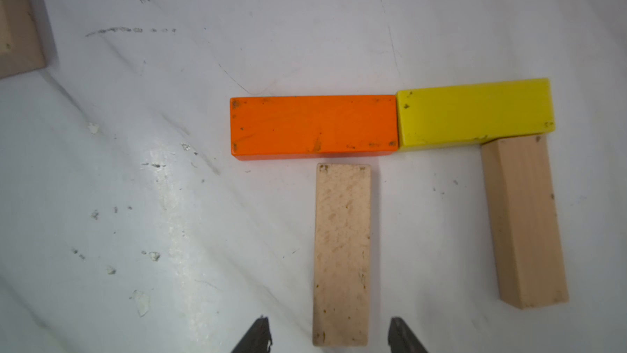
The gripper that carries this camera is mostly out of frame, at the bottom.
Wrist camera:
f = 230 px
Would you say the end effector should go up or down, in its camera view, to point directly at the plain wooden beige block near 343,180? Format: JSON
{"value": "up"}
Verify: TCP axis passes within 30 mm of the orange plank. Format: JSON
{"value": false}
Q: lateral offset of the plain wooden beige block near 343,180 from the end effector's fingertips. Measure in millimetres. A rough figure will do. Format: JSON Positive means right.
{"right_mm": 7}
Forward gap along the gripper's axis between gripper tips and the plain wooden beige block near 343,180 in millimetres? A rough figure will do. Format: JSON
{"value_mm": 54}
